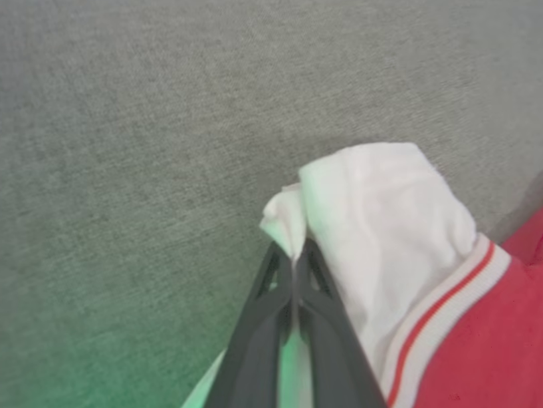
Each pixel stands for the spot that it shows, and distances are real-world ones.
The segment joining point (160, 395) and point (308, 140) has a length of 11.9 cm.
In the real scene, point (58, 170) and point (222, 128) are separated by 6.3 cm, point to point.
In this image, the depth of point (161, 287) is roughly 12.7 cm.
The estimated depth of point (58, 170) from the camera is 12.6 cm.
